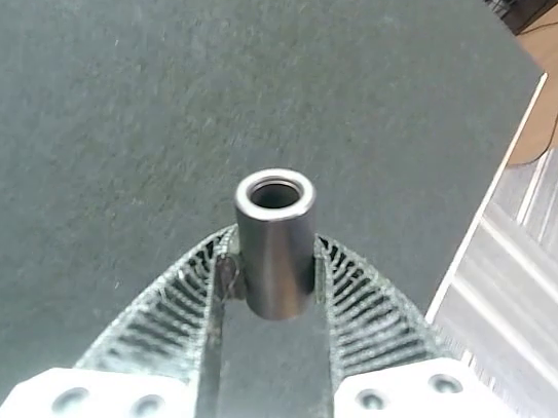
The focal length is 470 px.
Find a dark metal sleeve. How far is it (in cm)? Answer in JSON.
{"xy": [276, 244], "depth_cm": 10.9}
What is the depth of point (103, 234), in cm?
16.8
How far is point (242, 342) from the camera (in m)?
0.176
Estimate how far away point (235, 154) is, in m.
0.207
